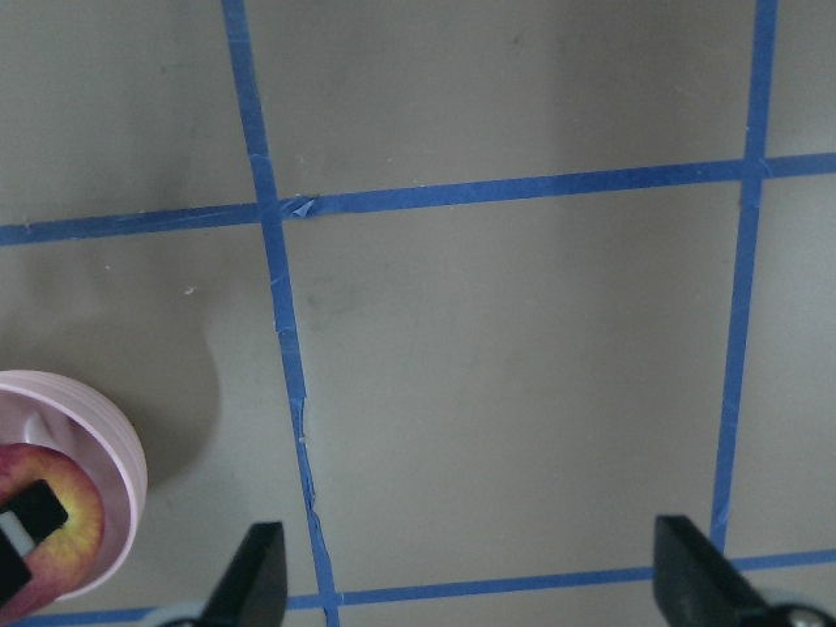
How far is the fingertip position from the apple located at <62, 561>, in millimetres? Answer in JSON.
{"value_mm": 207}
